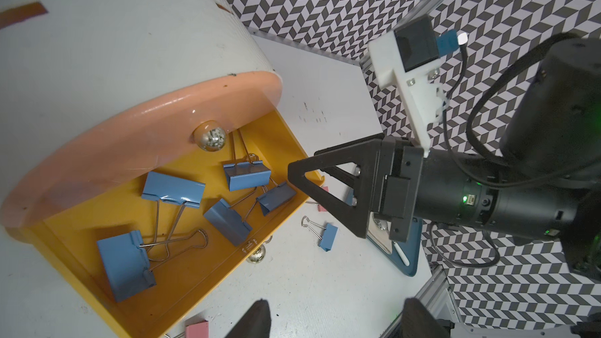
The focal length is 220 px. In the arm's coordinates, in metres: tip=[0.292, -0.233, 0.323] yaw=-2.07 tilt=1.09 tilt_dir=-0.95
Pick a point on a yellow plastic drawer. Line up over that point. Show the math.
Yellow plastic drawer: pixel (116, 212)
Where the gripper would land: (183, 298)
Offset right in the image ≈ -0.090 m
Offset up in the image ≈ 0.068 m
Image right, in the arm's axes = (cos(yaw), sin(yaw)) = (cos(-2.07), sin(-2.07)) = (-0.479, -0.878)
Image up, in the arm's axes = (-sin(yaw), cos(yaw)) = (0.878, -0.479)
Move = offset right × image right + offset up × image up = -0.090 × (-0.479, -0.878) + 0.068 × (0.878, -0.479) = (0.103, 0.046) m
Goal = tip + move = (0.292, -0.233) + (0.103, 0.046) = (0.395, -0.187) m
Length of the move = √(0.103² + 0.046²) = 0.113 m
Lined up to begin with (within 0.02 m)? 0.113 ≥ 0.02, so no
